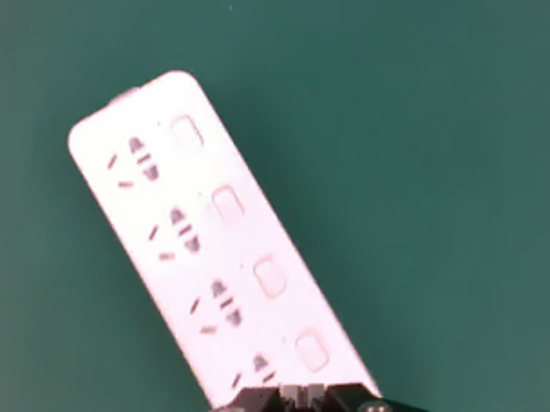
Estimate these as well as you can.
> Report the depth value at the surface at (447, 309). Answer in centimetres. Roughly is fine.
42 cm
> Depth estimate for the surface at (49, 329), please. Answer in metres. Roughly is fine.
0.43 m
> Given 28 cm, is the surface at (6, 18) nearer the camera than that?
no
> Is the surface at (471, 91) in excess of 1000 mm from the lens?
no
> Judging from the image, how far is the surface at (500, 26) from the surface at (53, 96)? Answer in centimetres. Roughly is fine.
24 cm
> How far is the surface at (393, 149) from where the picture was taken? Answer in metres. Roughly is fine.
0.43 m
